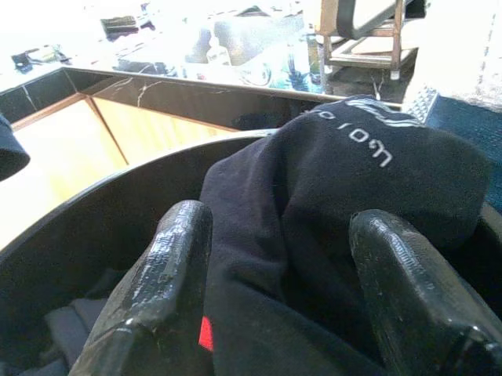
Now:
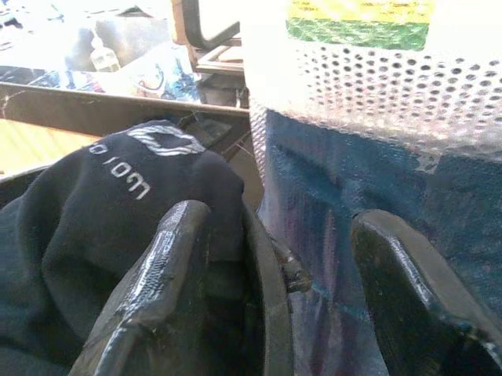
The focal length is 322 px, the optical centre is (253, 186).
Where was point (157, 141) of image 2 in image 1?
[378, 112]
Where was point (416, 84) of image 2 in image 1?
out of view
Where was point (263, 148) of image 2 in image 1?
hidden
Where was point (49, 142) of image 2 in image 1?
[170, 130]
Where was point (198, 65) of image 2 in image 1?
[331, 57]
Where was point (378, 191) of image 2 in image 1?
out of view
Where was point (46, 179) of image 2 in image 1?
[280, 138]
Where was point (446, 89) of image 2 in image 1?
out of view
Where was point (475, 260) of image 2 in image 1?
out of view
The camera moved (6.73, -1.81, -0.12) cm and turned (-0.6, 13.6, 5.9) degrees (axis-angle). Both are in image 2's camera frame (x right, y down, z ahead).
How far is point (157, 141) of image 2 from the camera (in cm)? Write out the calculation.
Match in image 1: (378, 112)
Lens distortion: small
Corrected for the turn = (378, 112) rotated by (0.6, -13.6, -5.9) degrees = (289, 105)
Parallax in x = 289 - 157 = 132 px
Pixels from centre = 289 - 253 = 36 px
Depth = (focal length × move right - pixels from centre × move ahead) / parallax = (322 × 6.73 - 36 × (-0.12)) / 132 = (2167.06 - (-4.32)) / 132 = 2171.38 / 132 = 16.4 cm
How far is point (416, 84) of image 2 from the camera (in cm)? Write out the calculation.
Match in image 1: out of view, so can't triangulate
Depth ≈ 19.8 cm
